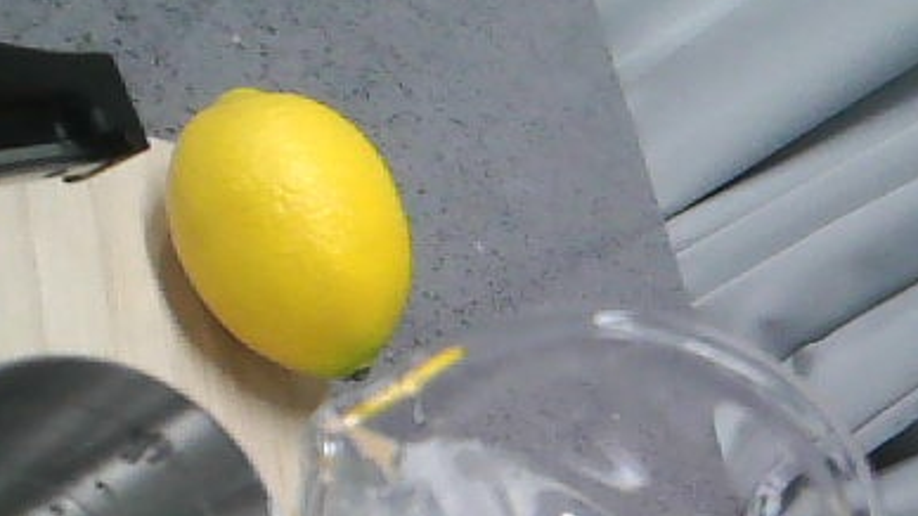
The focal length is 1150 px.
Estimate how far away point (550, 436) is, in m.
0.122
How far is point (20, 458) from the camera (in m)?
0.122
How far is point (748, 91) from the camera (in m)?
0.669
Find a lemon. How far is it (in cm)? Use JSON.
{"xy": [285, 214], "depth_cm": 30.9}
